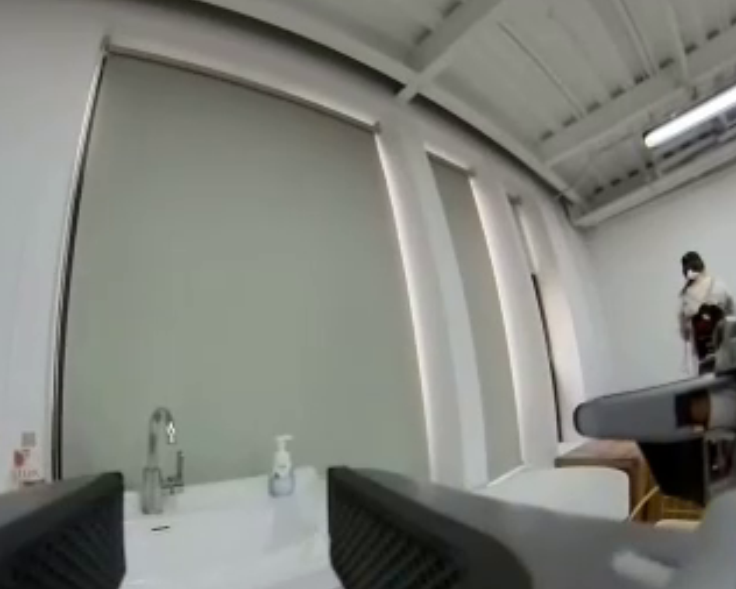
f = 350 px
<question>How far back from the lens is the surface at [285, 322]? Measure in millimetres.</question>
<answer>1249 mm</answer>
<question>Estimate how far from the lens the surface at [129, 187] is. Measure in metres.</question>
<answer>0.958 m</answer>
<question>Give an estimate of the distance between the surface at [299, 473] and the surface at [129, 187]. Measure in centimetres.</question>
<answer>110.1 cm</answer>
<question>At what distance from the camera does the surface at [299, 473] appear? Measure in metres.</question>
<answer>0.975 m</answer>
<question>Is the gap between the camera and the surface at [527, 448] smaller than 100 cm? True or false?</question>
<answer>false</answer>
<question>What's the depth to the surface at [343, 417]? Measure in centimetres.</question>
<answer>132.0 cm</answer>
